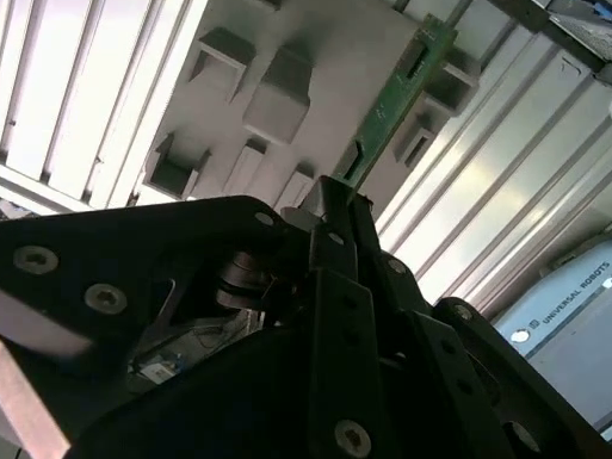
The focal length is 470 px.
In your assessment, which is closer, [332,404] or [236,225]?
[332,404]

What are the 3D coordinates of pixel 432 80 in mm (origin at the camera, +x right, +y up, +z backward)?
(93, 110, -349)

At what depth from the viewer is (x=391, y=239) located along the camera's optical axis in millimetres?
454

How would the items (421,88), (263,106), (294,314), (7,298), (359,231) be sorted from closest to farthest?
(7,298) → (294,314) → (359,231) → (421,88) → (263,106)

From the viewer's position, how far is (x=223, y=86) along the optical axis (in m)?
0.380

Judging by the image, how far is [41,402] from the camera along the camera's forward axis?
6.5 cm

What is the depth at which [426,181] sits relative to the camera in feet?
1.382

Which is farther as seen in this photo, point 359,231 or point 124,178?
point 124,178

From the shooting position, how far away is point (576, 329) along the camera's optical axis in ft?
1.504

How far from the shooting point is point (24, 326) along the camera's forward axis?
68mm

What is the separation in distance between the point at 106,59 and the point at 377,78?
21.7cm

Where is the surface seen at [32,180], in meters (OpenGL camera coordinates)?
(-0.254, 0.046, -0.438)

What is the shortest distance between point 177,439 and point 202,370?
0.043 ft

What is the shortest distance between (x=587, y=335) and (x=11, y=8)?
0.586 metres

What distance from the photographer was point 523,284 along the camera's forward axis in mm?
472

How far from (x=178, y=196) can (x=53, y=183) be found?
0.460 ft

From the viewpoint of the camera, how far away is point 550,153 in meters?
0.402

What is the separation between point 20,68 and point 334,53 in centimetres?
25.8

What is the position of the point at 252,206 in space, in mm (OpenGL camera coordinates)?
(-13, 6, -119)

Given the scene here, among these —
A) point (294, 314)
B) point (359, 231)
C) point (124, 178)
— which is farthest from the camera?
point (124, 178)

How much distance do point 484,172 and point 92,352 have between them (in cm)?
39.9

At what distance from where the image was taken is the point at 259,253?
0.112 m

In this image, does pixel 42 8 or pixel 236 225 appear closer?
pixel 236 225
